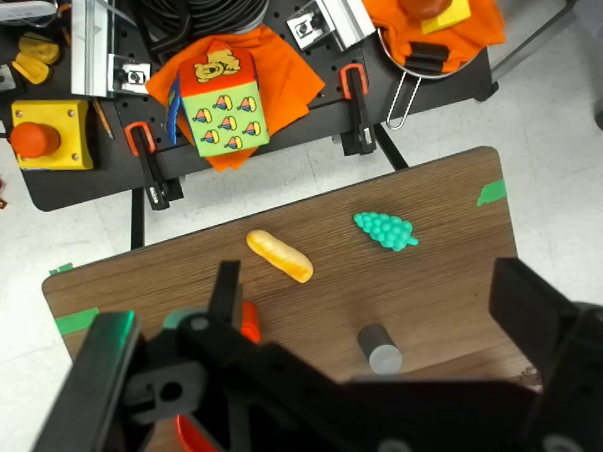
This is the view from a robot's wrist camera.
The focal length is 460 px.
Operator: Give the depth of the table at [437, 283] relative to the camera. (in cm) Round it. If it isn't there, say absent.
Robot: 64 cm
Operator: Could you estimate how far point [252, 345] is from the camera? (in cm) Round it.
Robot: 10 cm
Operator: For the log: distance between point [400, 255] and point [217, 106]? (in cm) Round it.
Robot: 31 cm
